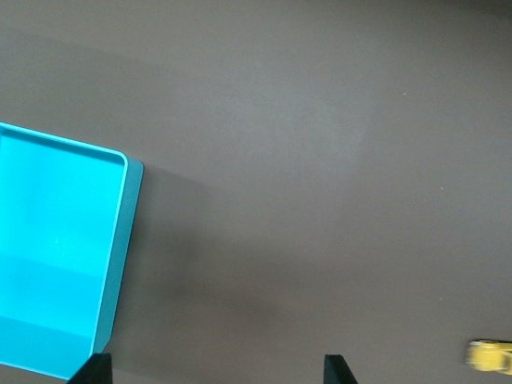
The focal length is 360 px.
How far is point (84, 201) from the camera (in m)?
0.557
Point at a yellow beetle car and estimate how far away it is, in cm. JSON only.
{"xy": [508, 357], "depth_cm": 56.7}
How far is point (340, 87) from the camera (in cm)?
52.5
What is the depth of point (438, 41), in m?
0.512
